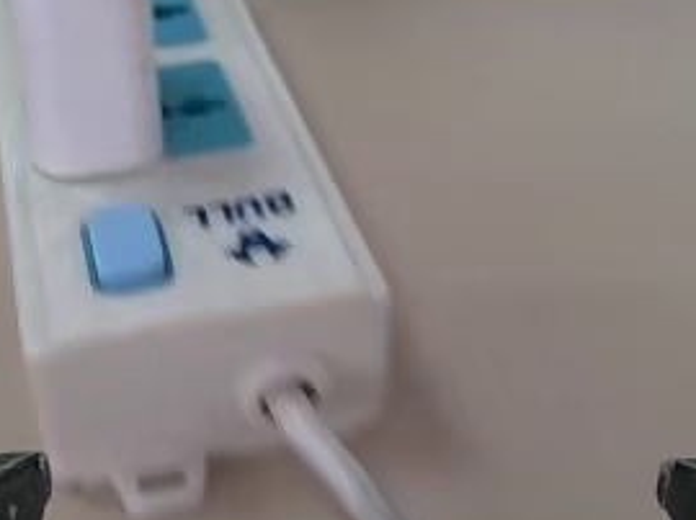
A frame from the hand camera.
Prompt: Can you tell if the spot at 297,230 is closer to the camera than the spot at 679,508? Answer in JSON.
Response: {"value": false}

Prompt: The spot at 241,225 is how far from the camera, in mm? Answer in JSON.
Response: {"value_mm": 173}

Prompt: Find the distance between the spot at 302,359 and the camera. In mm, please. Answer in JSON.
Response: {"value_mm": 166}

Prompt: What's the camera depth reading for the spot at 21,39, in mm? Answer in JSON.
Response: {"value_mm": 166}

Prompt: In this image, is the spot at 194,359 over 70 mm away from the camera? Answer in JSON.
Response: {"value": true}

